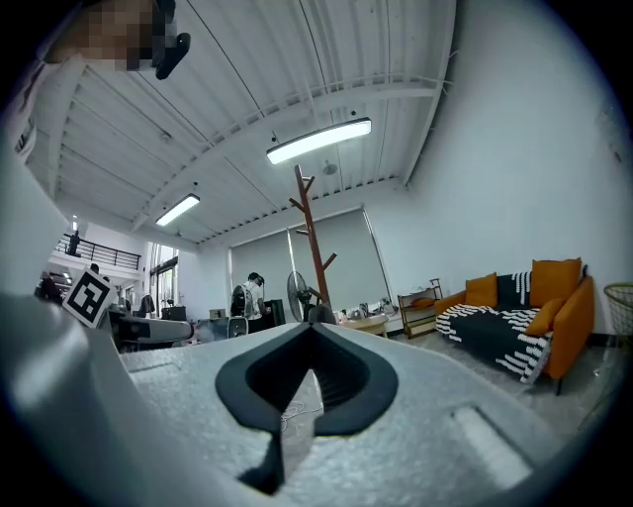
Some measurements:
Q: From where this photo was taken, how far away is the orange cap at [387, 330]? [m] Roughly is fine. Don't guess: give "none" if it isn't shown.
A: none
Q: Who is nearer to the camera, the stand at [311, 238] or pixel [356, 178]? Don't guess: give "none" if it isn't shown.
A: The stand at [311, 238]
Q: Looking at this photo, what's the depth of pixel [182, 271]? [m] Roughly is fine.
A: 3.8m
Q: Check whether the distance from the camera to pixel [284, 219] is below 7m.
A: Yes
